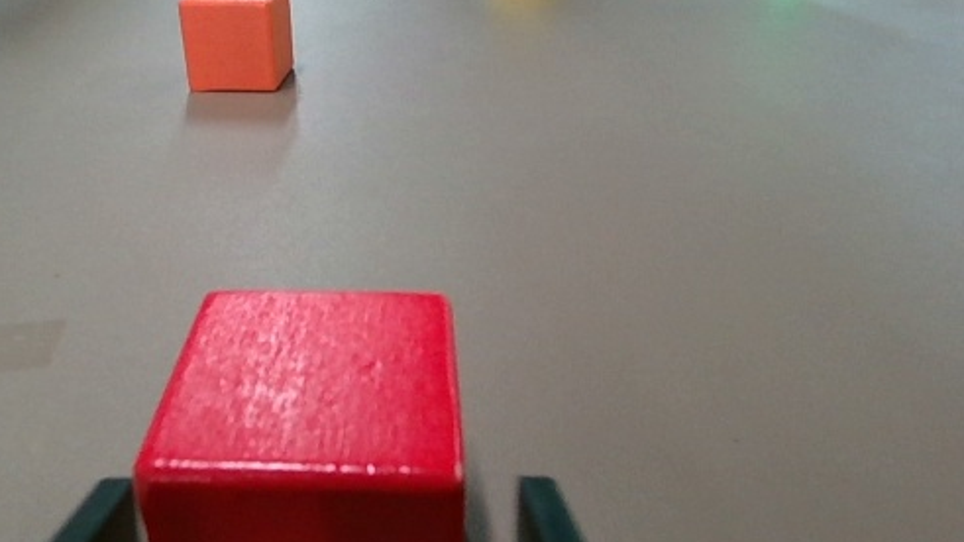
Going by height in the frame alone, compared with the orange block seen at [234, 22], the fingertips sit lower.
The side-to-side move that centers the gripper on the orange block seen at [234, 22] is 6 cm to the left.
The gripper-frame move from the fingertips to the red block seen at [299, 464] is 0 cm to the left, 3 cm up and 5 cm back.
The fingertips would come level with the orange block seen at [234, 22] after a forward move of 25 cm.
